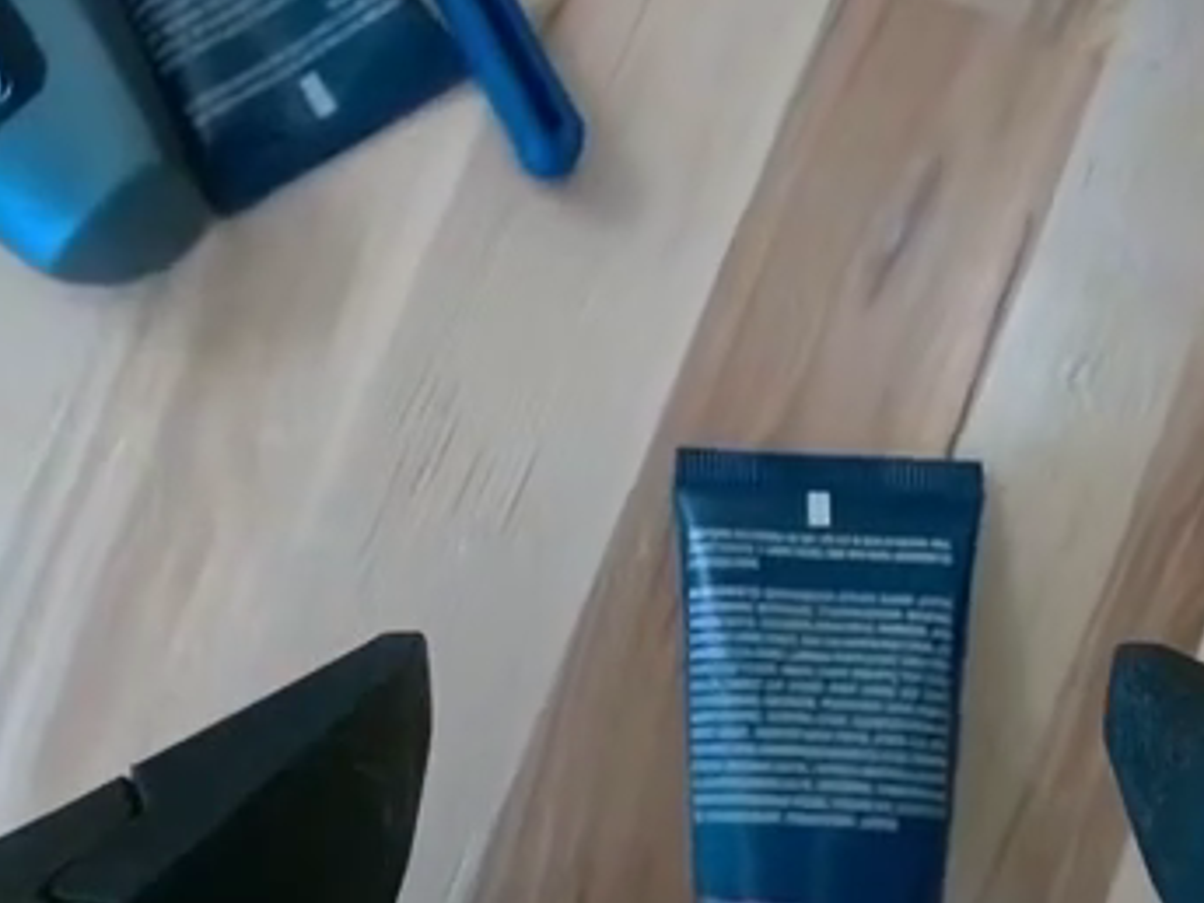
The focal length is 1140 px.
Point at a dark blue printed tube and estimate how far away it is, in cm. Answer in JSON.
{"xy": [820, 537], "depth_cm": 16.4}
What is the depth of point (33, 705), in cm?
17.3
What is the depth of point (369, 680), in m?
0.094
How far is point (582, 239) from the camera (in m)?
0.177
